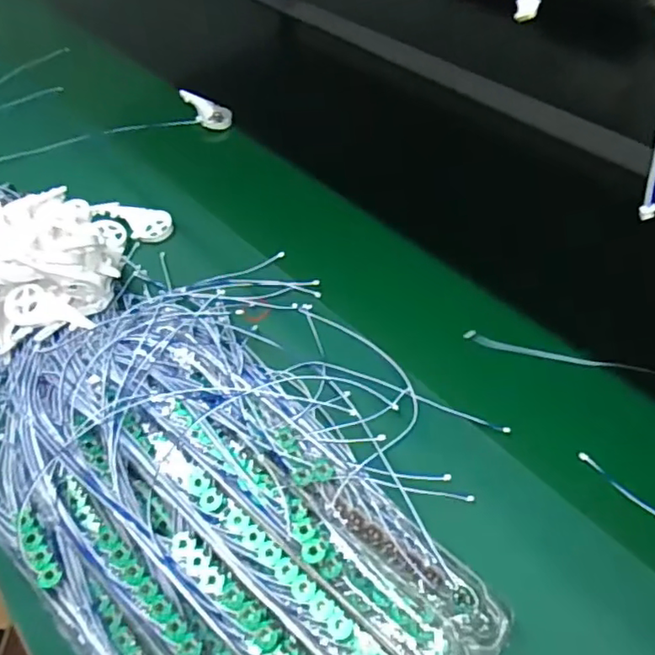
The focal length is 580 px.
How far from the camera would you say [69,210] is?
0.679 metres

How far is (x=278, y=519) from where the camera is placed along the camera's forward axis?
447 mm

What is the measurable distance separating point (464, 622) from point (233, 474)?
0.204 m

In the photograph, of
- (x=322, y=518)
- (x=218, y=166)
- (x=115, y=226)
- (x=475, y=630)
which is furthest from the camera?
(x=218, y=166)

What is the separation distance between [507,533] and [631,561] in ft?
0.294

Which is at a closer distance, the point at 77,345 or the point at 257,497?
the point at 257,497

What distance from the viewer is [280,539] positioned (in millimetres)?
440

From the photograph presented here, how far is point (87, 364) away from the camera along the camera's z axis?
1.727 ft

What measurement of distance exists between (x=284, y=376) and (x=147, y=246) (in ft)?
0.910

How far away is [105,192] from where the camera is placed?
772 millimetres

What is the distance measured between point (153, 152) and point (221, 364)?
1.455ft

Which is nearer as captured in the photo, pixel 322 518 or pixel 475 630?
pixel 475 630

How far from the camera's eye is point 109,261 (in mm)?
645

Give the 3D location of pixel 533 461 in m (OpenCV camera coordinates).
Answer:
(0.181, 0.118, 0.510)

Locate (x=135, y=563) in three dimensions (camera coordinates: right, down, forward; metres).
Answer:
(-0.147, 0.181, 0.443)

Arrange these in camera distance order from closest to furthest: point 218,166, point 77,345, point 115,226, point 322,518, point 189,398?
point 322,518, point 189,398, point 77,345, point 115,226, point 218,166

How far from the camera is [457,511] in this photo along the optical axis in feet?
1.549

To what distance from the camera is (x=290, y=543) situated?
17.09 inches

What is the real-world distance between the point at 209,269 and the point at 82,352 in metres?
0.177

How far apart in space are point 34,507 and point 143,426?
4.21 inches

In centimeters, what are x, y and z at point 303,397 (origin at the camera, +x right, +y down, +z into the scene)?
(-2.2, 6.4, 52.6)

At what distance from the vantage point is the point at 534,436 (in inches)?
20.33

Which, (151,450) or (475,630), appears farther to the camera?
(151,450)
